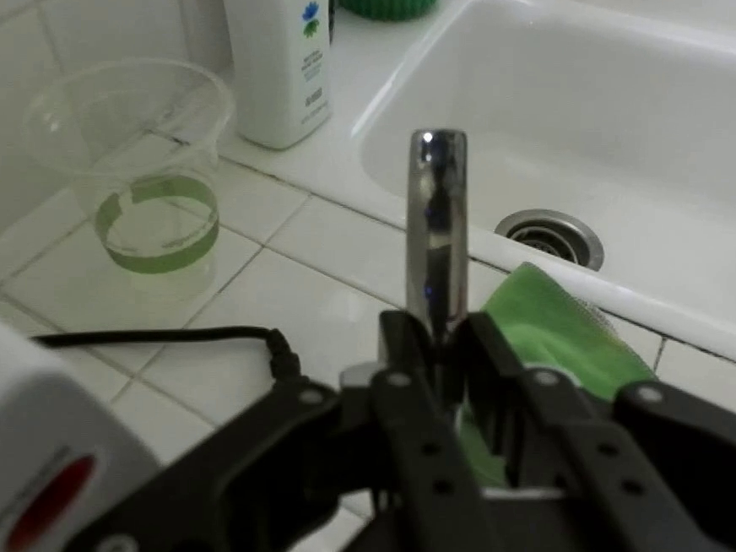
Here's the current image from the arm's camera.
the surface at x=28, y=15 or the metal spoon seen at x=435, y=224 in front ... metal spoon seen at x=435, y=224
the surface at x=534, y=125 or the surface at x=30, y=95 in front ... surface at x=30, y=95
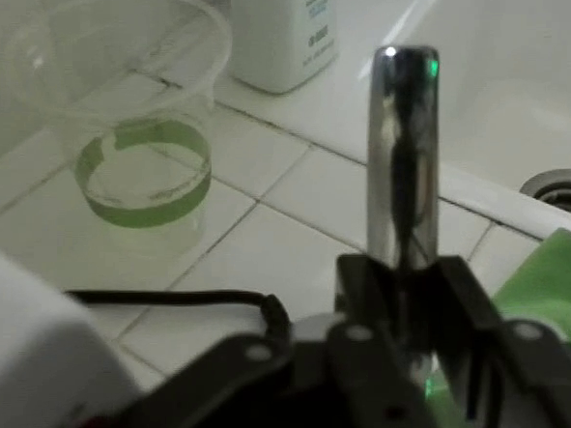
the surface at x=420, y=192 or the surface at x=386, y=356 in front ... surface at x=386, y=356
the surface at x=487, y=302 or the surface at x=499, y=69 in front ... surface at x=487, y=302
